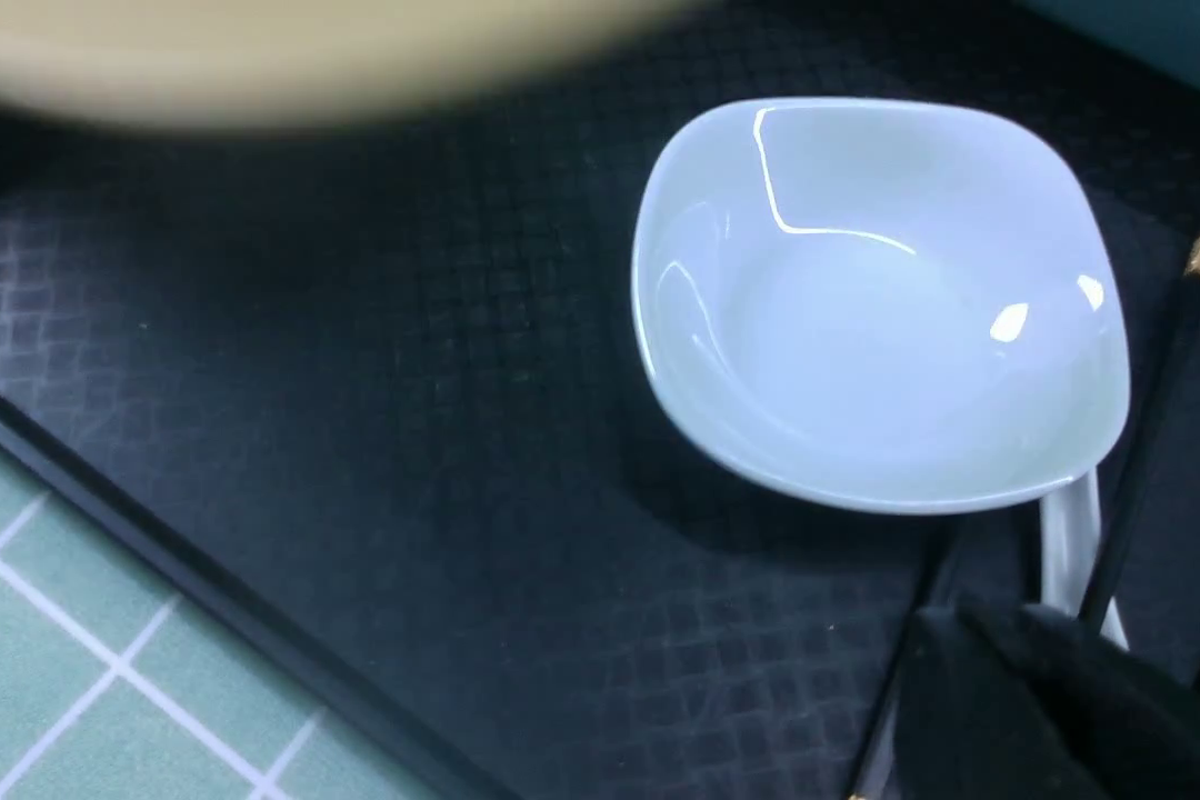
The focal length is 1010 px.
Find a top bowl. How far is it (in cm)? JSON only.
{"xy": [878, 309], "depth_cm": 29.9}
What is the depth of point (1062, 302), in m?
0.284
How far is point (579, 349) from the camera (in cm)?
29.2
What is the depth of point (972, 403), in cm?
28.3
